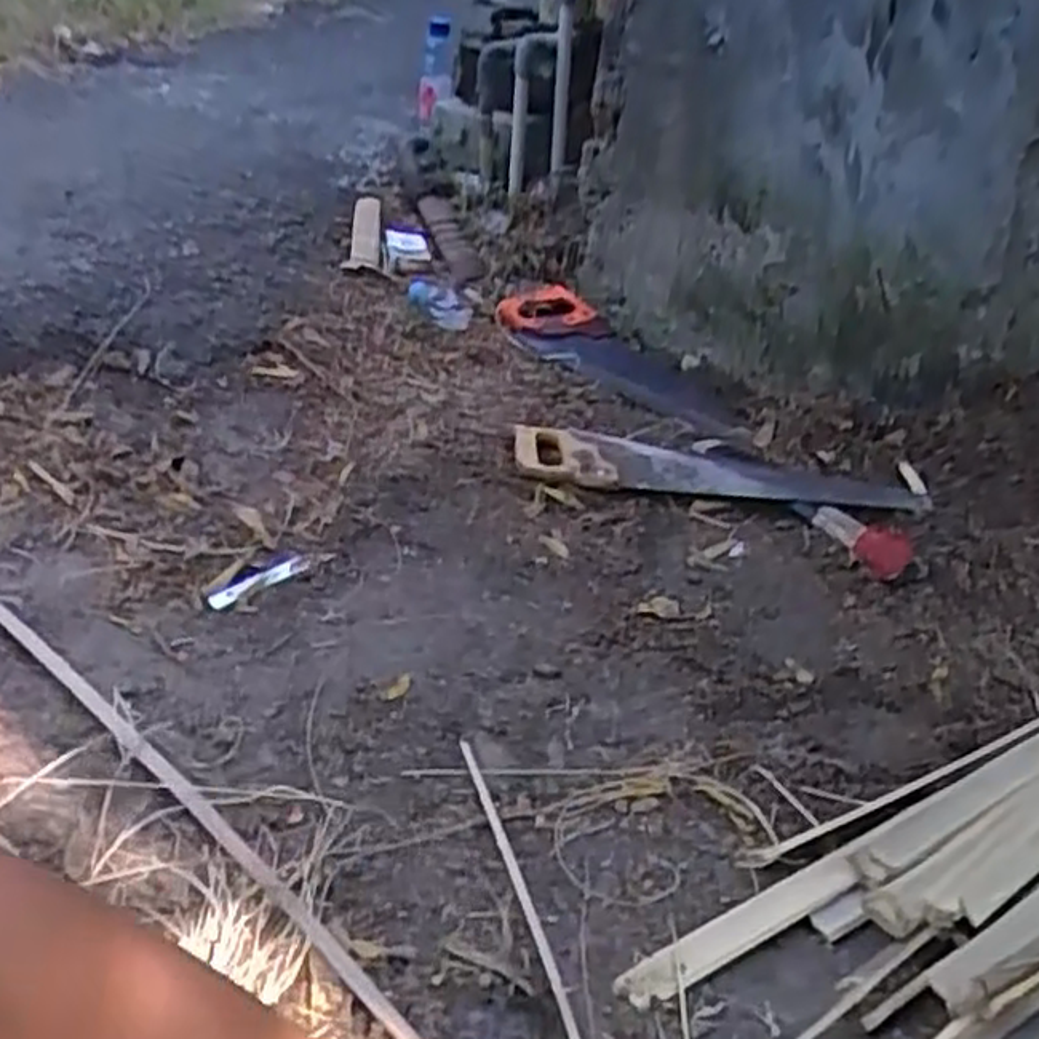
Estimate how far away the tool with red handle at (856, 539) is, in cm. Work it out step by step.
Edge pixels: (800, 504), (894, 580)
Actual size: about 14.1 cm
Size in the image = sqrt((894 - 800)^2 + (580 - 504)^2) = 121 px
Focal length: about 1070 px
Depth = focal length * actual size / size in the image = 1070 * 14.1 / 121 = 124.7 cm
